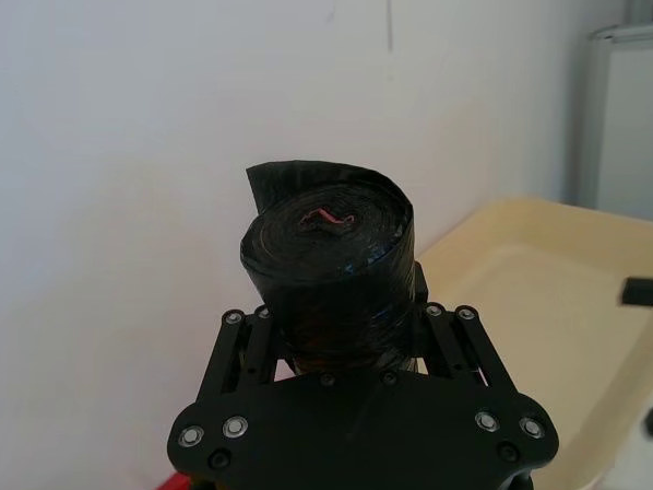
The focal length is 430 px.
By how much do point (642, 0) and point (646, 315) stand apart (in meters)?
0.612

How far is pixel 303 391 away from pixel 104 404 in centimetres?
23.4

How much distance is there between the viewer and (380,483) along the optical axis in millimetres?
91

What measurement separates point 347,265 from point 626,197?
740mm

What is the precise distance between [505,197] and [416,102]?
261mm

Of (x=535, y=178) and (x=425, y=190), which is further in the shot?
(x=535, y=178)

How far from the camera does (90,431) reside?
285mm

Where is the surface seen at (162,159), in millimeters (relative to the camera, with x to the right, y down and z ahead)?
(-104, -54, 273)

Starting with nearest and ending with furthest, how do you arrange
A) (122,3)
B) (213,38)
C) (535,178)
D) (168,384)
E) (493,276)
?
(122,3)
(213,38)
(168,384)
(493,276)
(535,178)

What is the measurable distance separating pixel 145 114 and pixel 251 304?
169 mm

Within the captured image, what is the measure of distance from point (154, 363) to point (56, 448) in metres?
0.074

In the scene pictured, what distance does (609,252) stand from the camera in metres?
0.507

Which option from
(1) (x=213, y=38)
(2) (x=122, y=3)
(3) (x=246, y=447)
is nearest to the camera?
(3) (x=246, y=447)

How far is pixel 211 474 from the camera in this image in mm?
96

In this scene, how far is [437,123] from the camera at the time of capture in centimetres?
45.6

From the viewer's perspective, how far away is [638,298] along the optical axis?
9.42 inches

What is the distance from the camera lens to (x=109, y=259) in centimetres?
26.8

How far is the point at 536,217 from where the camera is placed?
56.4cm

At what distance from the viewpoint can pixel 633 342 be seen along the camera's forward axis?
42.7cm

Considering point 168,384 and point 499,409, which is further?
point 168,384

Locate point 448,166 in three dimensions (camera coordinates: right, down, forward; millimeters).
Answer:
(141, -91, 494)

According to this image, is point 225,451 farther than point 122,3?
No

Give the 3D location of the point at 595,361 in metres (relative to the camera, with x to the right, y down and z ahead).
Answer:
(0.271, 0.117, 0.424)
